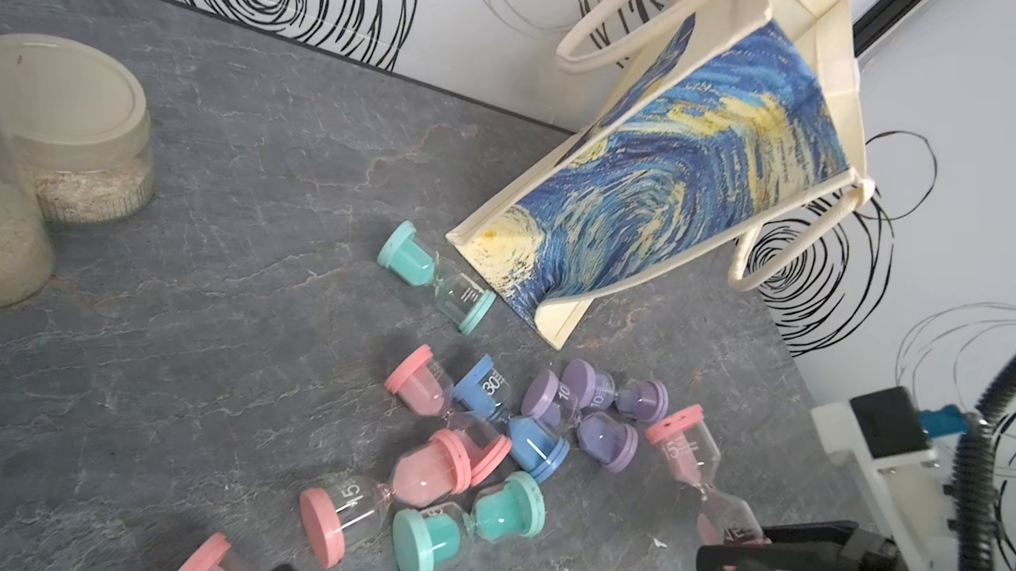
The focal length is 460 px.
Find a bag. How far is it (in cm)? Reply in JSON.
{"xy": [726, 135], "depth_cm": 33.6}
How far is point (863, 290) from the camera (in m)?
0.695
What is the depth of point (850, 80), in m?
0.427
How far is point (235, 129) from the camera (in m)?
0.396
